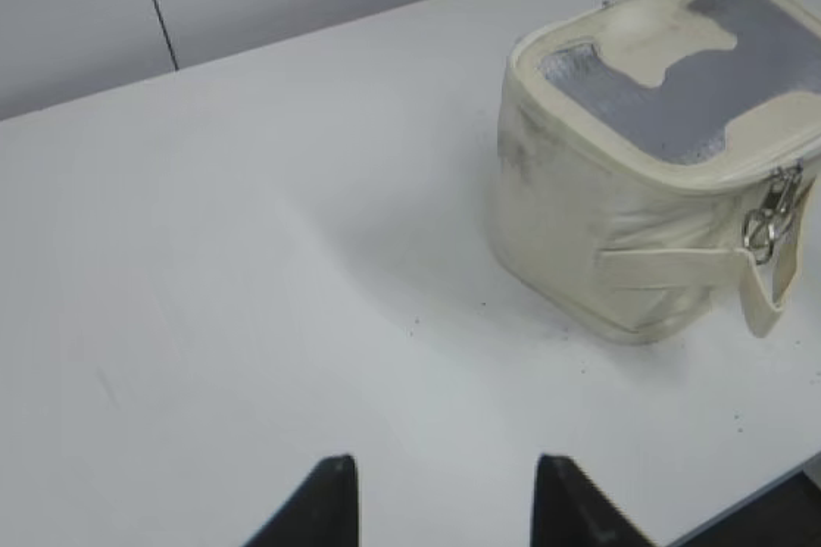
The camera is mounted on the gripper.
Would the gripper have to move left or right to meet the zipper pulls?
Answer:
right
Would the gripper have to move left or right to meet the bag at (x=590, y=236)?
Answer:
right
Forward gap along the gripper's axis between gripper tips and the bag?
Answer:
around 11.1 inches
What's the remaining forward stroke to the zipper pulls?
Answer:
around 10.7 inches
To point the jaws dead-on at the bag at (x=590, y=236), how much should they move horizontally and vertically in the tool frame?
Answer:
right 3.3 inches / down 1.1 inches
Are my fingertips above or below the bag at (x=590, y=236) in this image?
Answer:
below
